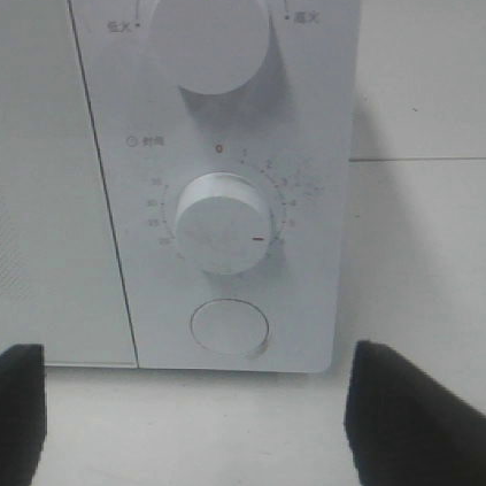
- remaining TCP advance to the button: 5 inches
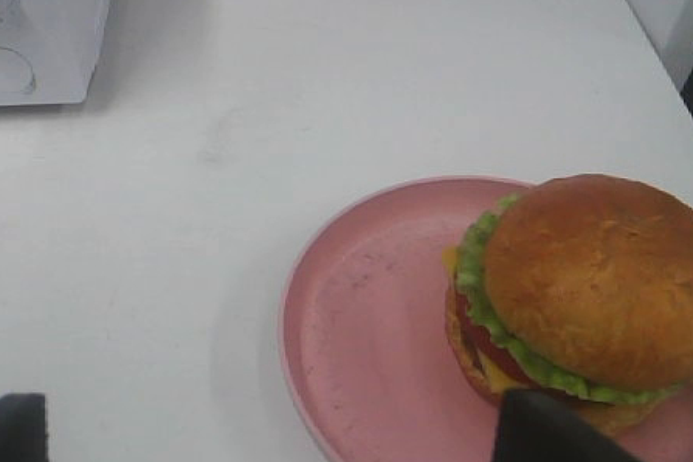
- remaining TCP advance to the pink plate at column 369, row 354: 10 inches
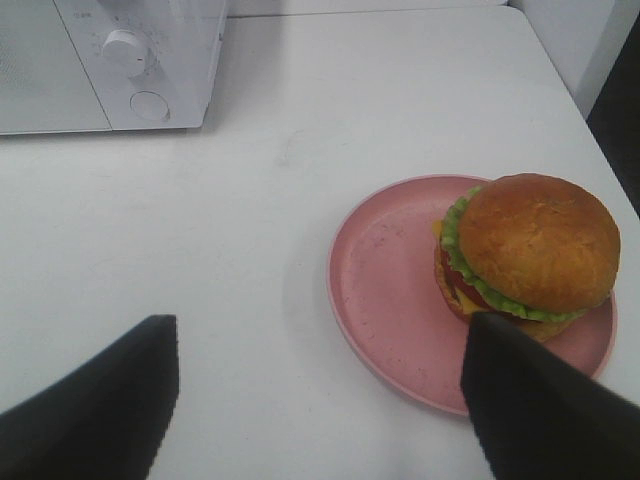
- remaining TCP advance to the round pink plate at column 386, row 290: 10 inches
